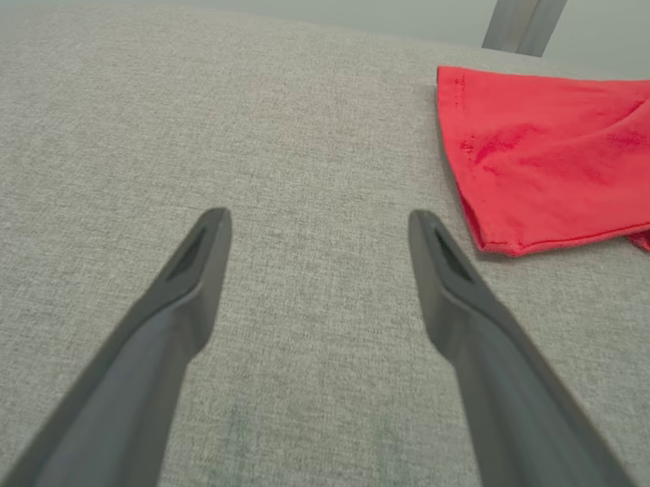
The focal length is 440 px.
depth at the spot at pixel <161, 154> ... 22.8cm
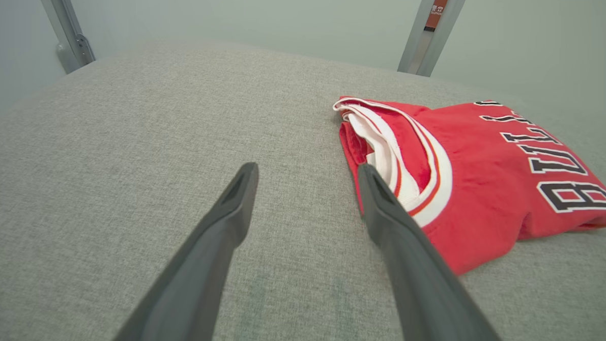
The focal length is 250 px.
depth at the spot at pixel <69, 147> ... 20.2cm
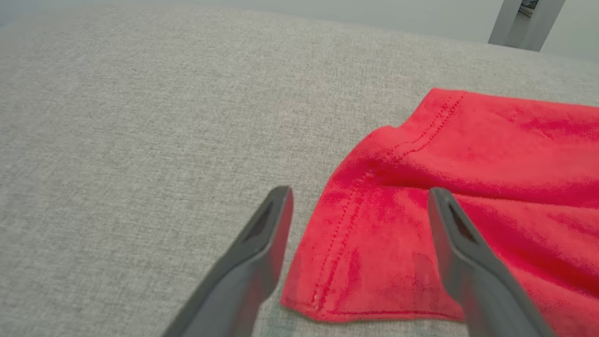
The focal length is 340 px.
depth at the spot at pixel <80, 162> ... 17.7cm
